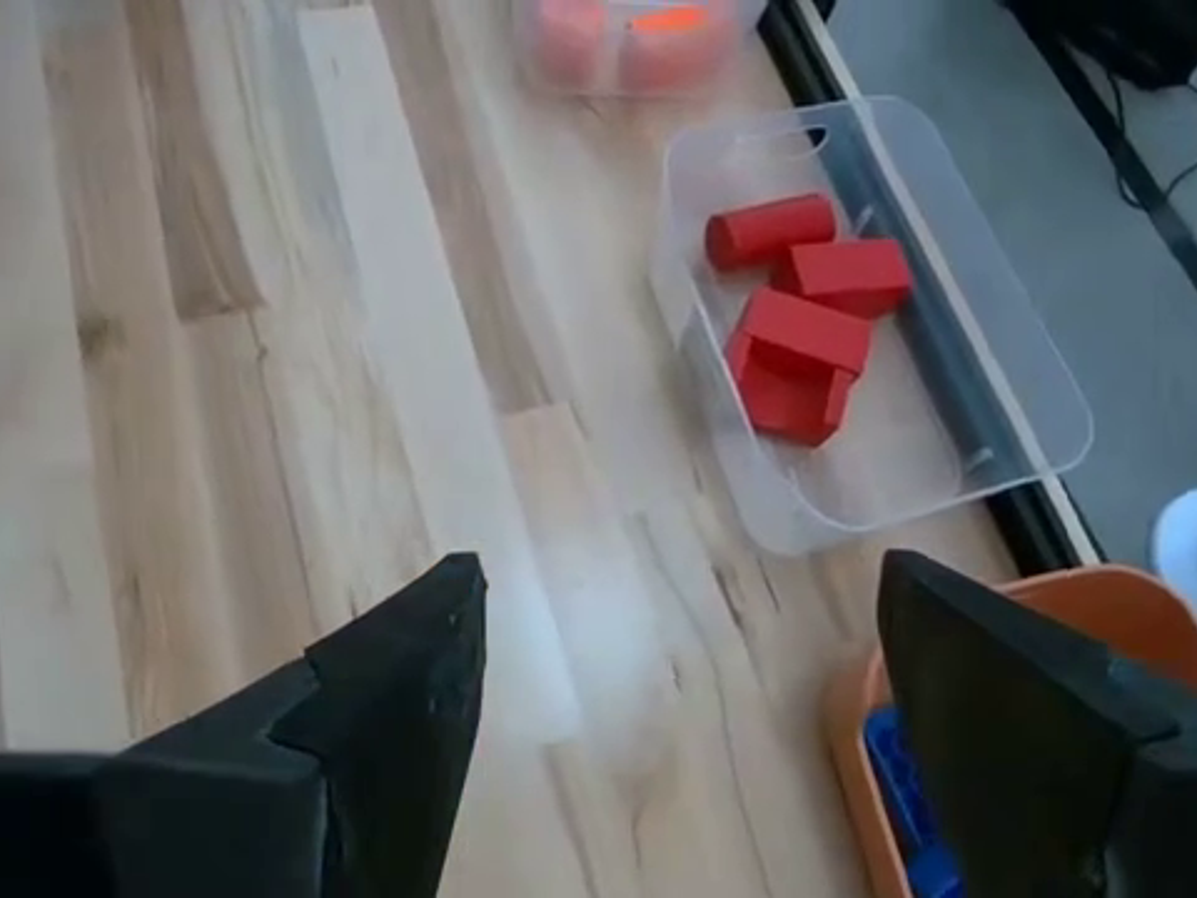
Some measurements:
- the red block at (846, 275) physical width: 1.4 inches
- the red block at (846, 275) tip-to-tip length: 2.8 inches
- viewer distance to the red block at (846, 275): 15.9 inches
